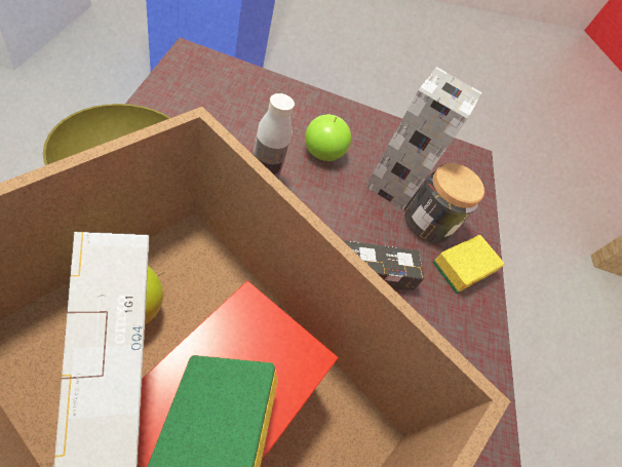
Give me the depth of the bottle at x=274, y=133. In centimeters, please. Reply in plain English.

Measured from the camera, the bottle at x=274, y=133 is 53.3 cm away.

Give me the depth of the sponge at x=468, y=263. In centimeters, please. Reply in plain English.

Measured from the camera, the sponge at x=468, y=263 is 59.9 cm away.

Give me the depth of the jar at x=444, y=202. In centimeters, please. Reply in plain English.

Measured from the camera, the jar at x=444, y=202 is 57.4 cm away.

Give me the depth of the box at x=423, y=137. In centimeters, please. Reply in plain English.

Measured from the camera, the box at x=423, y=137 is 56.5 cm away.

Give me the depth of the spot at x=244, y=407. In centimeters, please. Reply in plain English.

Measured from the camera, the spot at x=244, y=407 is 30.3 cm away.

Give me the depth of the spot at x=3, y=328. In centimeters, please. Reply in plain English.

Measured from the camera, the spot at x=3, y=328 is 42.2 cm away.

